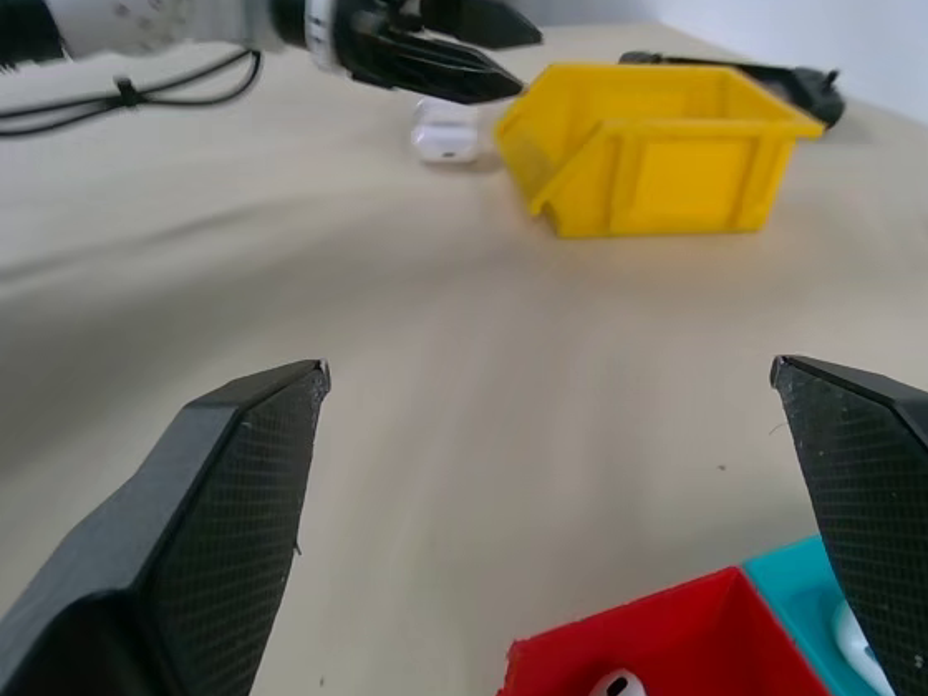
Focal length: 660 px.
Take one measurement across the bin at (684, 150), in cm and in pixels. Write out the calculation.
Real span ≈ 18.4 cm
Edge pixels: (501, 150), (791, 150)
Span in pixels = 791 - 501 = 290 px
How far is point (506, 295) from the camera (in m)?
0.353
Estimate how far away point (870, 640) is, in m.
0.076
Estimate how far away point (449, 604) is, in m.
0.208
